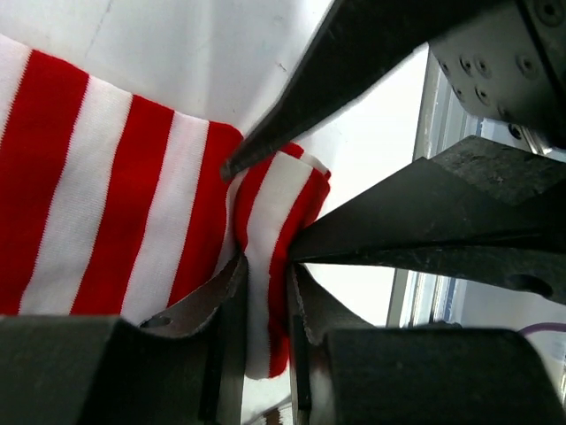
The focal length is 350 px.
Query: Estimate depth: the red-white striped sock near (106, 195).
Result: 11.4 cm
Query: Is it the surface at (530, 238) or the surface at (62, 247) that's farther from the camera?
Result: The surface at (62, 247)
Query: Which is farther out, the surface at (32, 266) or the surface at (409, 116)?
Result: The surface at (409, 116)
